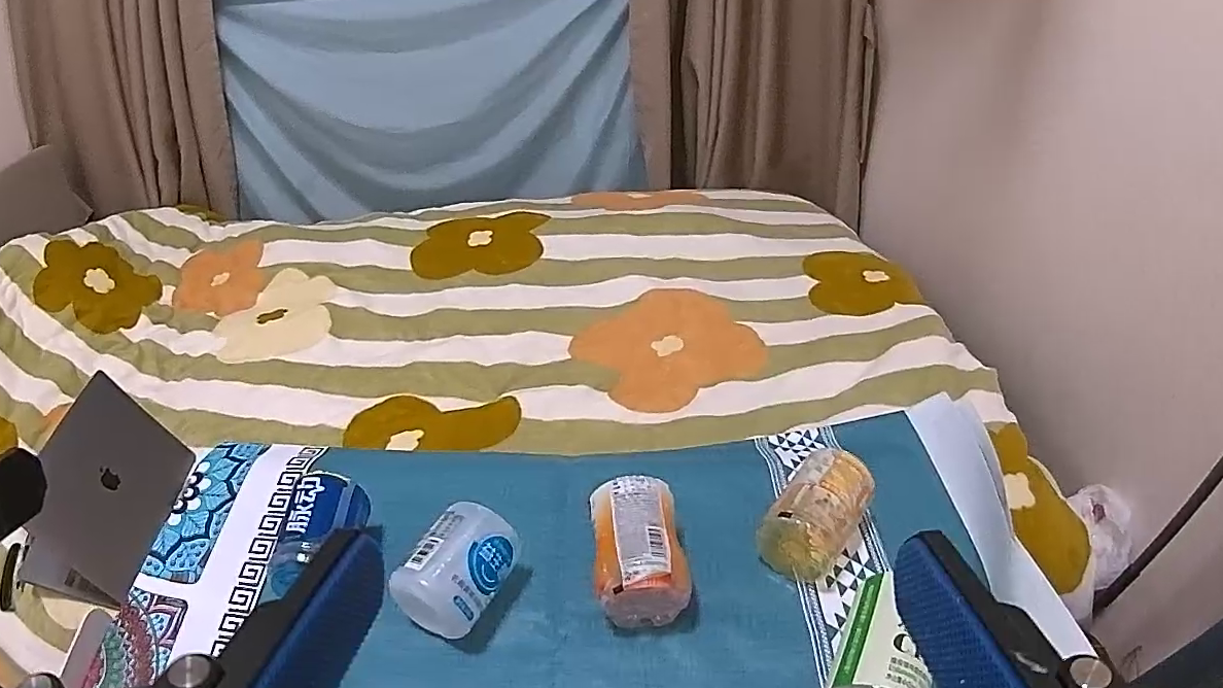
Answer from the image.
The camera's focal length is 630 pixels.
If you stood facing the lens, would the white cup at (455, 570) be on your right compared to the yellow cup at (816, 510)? Yes
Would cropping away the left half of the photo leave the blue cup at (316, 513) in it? No
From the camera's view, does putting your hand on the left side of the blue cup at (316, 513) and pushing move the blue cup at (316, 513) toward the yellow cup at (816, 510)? Yes
